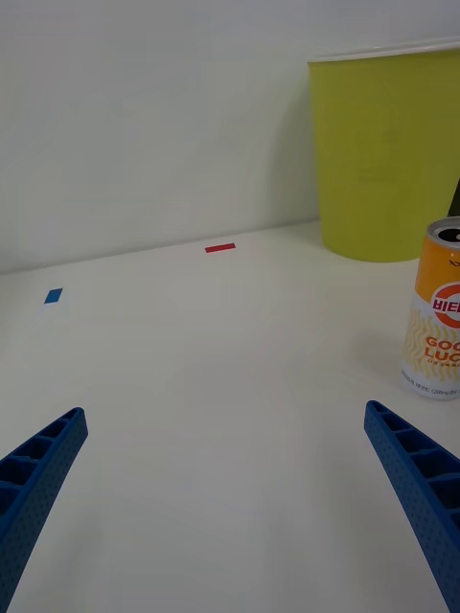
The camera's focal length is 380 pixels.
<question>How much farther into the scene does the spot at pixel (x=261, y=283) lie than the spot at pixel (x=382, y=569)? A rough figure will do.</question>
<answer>~11 inches</answer>
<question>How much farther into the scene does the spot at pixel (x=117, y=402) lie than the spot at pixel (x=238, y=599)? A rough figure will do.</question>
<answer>~5 inches</answer>
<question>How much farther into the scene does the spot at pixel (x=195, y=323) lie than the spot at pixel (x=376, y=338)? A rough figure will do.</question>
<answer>~2 inches</answer>
